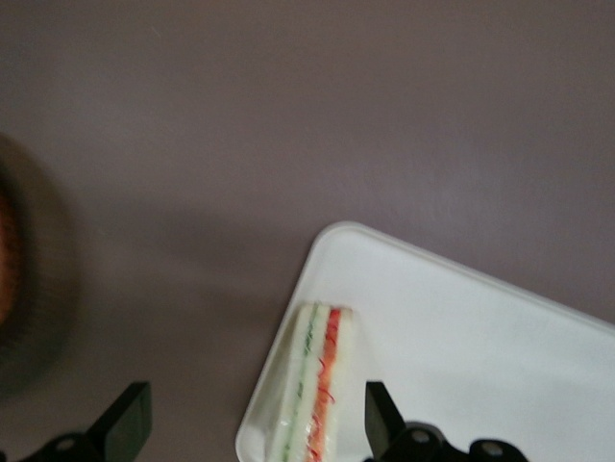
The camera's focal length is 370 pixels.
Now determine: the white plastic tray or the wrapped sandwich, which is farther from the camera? white plastic tray
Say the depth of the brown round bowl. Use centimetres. 36.8
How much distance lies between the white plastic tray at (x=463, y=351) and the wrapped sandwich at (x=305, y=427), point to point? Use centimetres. 16.9
